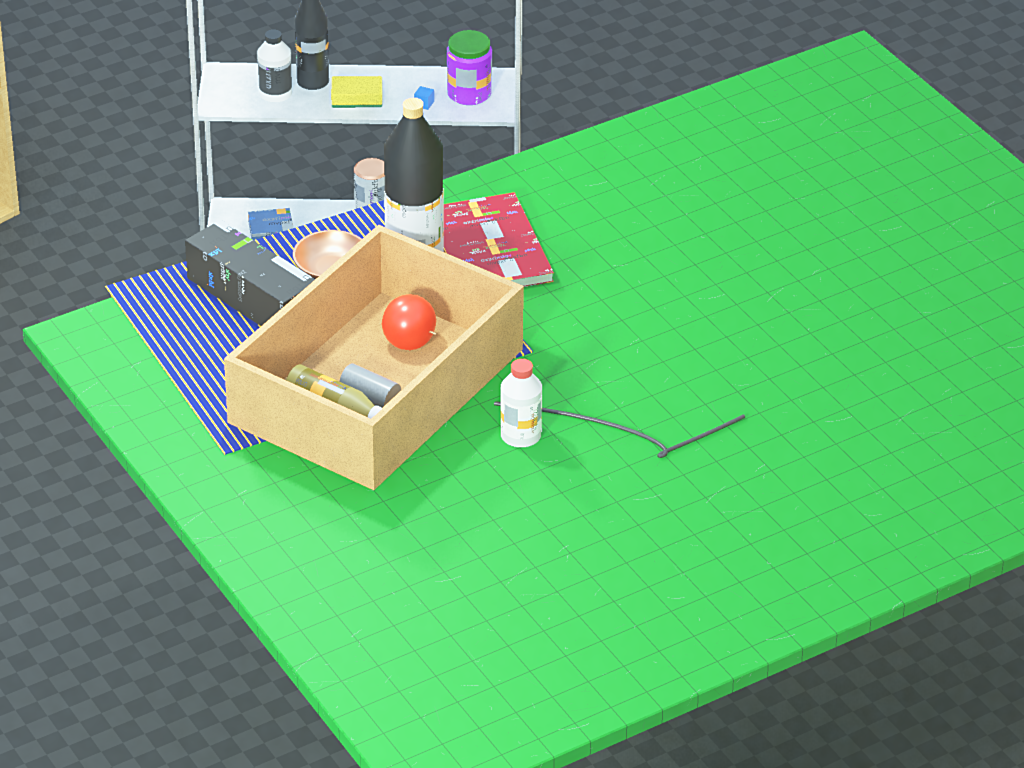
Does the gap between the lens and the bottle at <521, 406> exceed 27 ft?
No.
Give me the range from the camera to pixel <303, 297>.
I'd say 17.1 ft.
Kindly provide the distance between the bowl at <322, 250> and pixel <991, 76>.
~7.1 ft
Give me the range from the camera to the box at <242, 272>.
The camera is 17.5 ft from the box at <242, 272>.
